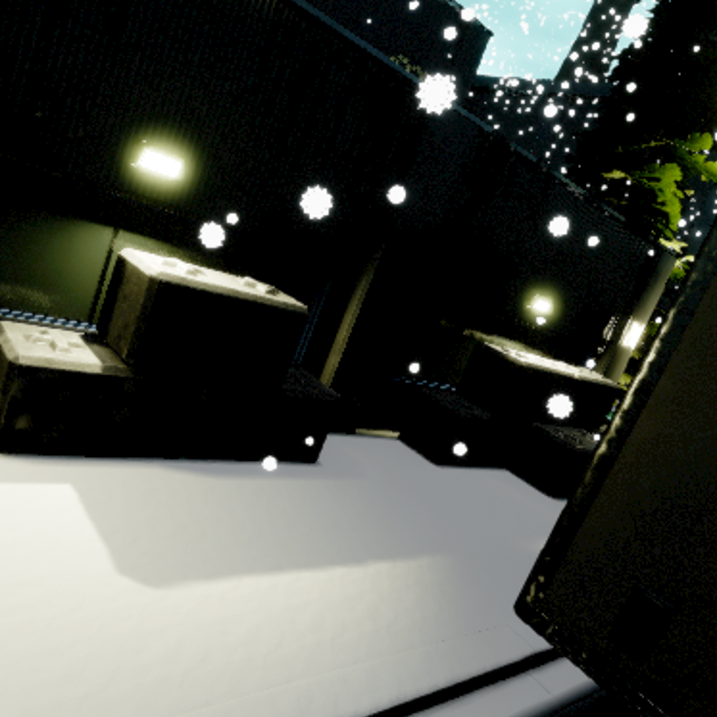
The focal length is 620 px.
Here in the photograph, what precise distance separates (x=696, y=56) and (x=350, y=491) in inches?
627

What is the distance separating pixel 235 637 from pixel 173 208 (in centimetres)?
449

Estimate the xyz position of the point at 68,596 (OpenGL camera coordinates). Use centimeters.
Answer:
(-196, -160, -402)

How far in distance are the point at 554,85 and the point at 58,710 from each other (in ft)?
138

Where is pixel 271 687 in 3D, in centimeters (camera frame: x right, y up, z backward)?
(-58, -215, -402)

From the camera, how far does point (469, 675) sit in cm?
501

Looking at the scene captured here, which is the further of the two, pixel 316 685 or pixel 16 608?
pixel 316 685

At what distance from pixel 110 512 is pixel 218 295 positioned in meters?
2.28

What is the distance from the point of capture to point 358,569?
5.89 m

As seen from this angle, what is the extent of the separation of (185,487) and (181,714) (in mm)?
2716

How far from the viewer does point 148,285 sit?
18.4 feet

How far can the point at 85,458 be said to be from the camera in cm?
581

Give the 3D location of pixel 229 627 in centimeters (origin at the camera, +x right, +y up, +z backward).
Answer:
(-94, -193, -438)

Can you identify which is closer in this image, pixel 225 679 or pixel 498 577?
pixel 225 679

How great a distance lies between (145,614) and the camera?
4.16 metres

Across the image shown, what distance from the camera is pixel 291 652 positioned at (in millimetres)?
4409

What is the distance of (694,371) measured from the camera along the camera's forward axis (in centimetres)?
343

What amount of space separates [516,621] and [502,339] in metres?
6.66

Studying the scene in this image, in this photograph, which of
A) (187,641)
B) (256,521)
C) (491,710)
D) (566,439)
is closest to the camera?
(187,641)

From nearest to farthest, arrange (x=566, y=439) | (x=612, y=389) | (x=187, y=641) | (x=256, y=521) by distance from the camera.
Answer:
(x=187, y=641), (x=256, y=521), (x=566, y=439), (x=612, y=389)

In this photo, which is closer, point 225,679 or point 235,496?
point 225,679

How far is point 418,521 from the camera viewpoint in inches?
295

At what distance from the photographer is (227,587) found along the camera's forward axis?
189 inches
